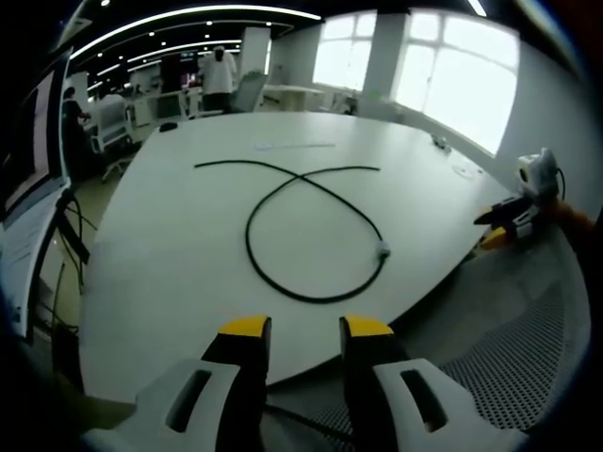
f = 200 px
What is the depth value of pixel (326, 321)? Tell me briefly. Somewhere near 22.8 cm.
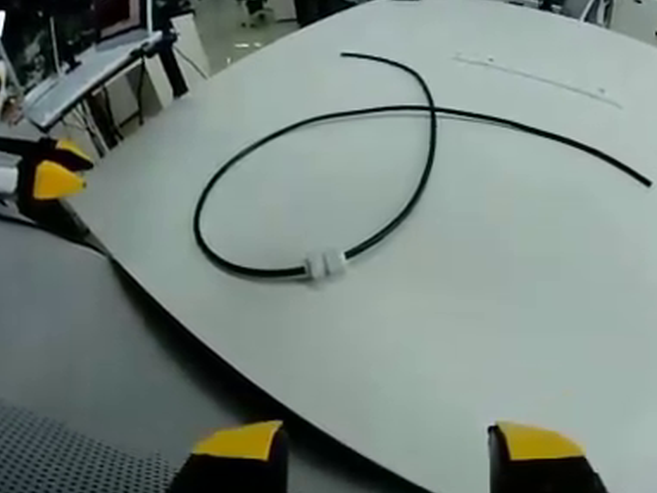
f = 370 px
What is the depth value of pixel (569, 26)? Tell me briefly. Somewhere near 67.0 cm.
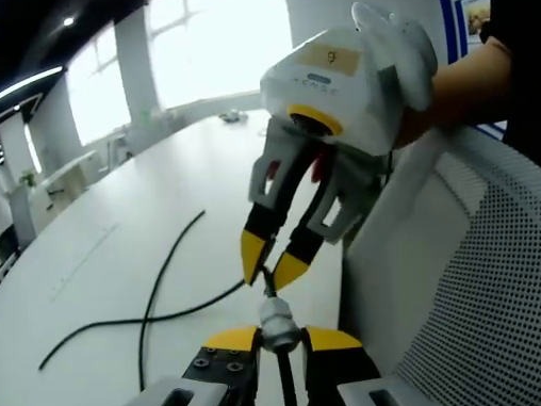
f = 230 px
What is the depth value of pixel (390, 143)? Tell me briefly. Somewhere near 9.4 cm.
